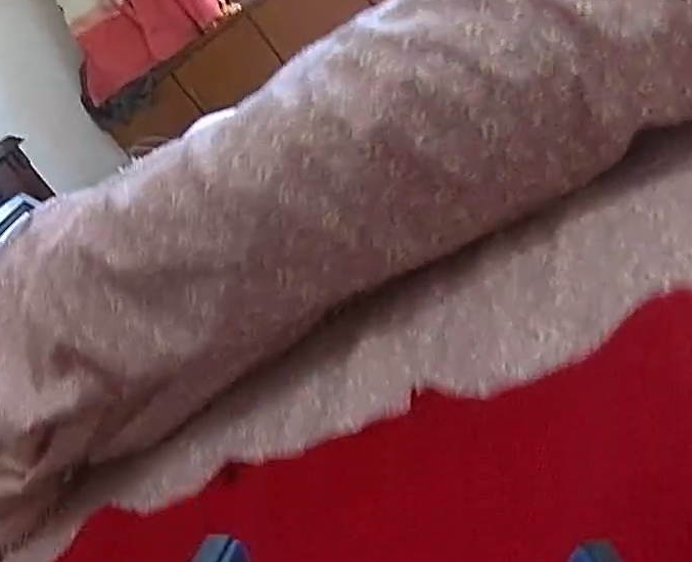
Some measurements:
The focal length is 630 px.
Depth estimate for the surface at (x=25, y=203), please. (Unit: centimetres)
191.5 centimetres.
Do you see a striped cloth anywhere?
No.
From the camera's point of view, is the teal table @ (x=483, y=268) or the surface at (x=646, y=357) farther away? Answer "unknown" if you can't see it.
unknown
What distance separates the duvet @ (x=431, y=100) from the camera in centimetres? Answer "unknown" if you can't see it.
35.8 centimetres.
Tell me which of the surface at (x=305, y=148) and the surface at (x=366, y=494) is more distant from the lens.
The surface at (x=305, y=148).
